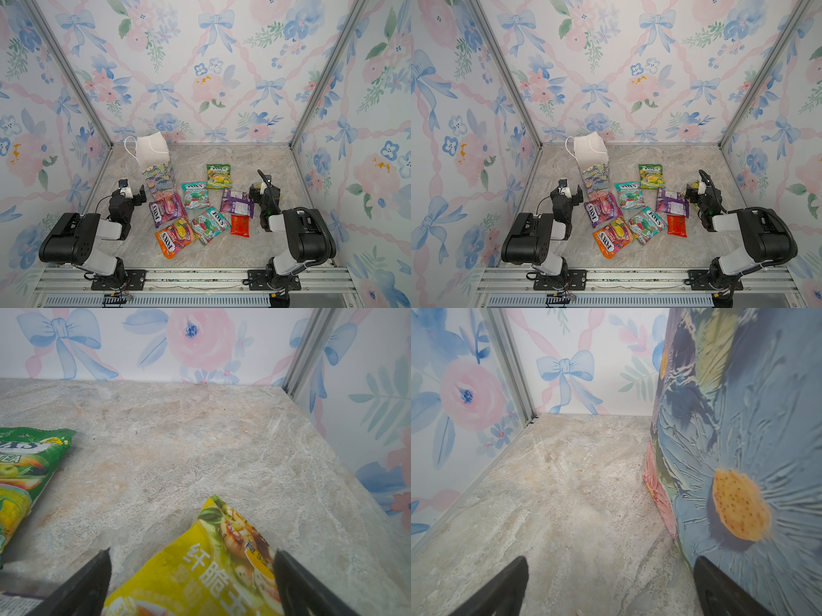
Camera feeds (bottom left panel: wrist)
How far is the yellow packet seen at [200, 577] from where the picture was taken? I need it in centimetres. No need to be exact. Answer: 12
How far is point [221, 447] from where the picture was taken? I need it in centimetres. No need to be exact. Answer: 26
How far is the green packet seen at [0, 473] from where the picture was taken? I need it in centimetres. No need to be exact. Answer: 16
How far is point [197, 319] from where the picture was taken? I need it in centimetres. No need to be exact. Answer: 34
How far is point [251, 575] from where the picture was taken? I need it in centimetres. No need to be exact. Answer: 13
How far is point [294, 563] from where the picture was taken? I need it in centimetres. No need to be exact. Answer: 8
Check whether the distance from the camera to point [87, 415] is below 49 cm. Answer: yep
